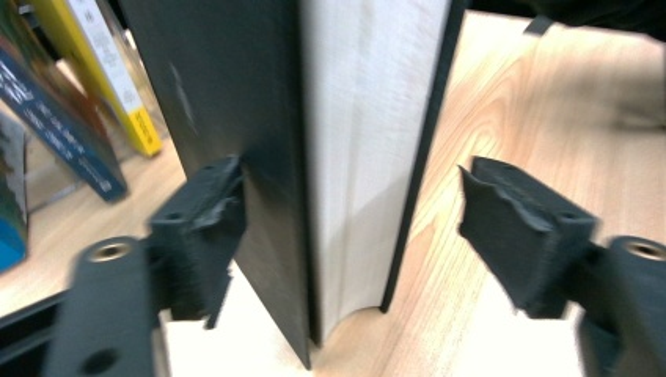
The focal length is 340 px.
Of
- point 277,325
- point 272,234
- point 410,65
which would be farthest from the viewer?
point 277,325

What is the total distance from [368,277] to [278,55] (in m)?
0.108

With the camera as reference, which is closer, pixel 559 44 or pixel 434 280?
pixel 434 280

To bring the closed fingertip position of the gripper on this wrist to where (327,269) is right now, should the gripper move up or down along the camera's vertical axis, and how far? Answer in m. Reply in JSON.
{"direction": "down", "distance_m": 0.023}

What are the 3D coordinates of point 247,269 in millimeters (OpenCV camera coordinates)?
(-44, 43, 179)

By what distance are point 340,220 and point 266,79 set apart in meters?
0.051

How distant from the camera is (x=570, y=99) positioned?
29.3 centimetres

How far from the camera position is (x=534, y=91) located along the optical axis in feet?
0.995

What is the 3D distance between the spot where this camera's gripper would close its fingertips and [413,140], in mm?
27

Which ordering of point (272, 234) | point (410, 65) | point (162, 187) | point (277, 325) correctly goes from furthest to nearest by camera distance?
point (162, 187)
point (277, 325)
point (272, 234)
point (410, 65)

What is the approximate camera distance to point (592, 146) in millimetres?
250

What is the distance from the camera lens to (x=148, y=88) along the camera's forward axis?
26.0 cm

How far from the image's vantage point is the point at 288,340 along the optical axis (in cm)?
16.7

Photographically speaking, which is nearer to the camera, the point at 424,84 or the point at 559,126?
the point at 424,84

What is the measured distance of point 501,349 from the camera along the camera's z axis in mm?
160

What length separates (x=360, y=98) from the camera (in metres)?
0.084

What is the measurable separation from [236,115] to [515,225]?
8.0cm

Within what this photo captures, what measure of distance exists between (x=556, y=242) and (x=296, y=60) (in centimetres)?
6.3

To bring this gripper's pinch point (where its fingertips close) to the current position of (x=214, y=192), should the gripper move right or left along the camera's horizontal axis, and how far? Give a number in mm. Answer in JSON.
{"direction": "left", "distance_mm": 38}

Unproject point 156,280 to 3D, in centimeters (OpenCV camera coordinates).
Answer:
(-3.5, 1.8, 6.7)

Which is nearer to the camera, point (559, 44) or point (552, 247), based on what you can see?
point (552, 247)

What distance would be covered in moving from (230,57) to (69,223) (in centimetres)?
21.7

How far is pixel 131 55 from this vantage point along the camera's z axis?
0.768 ft

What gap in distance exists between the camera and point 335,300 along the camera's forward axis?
144mm

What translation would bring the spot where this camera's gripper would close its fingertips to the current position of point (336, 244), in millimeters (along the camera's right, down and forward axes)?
(-9, 13, 4)

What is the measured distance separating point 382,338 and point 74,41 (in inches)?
9.95

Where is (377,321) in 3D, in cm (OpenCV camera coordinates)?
(2.4, 6.8, 17.3)
